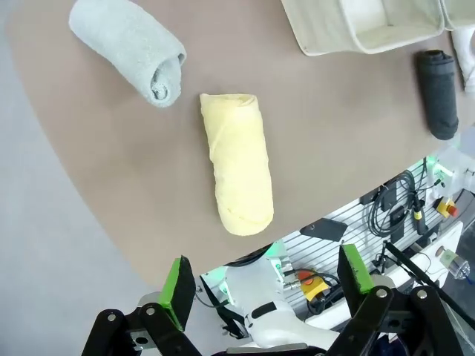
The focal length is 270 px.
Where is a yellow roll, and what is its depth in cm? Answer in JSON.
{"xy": [233, 119], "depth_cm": 33.6}
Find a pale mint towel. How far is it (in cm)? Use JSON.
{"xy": [116, 27], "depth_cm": 22.1}
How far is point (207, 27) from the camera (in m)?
0.342
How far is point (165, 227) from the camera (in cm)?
45.4
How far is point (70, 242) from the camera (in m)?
1.326
